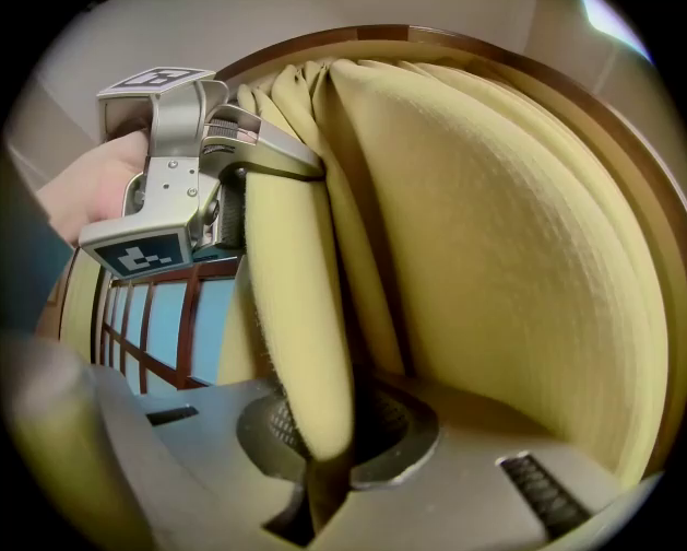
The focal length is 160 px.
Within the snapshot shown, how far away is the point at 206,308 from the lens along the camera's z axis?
28.1cm

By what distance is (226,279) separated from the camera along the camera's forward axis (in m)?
0.295

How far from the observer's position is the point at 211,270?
30.8 centimetres

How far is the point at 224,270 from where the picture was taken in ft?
0.986
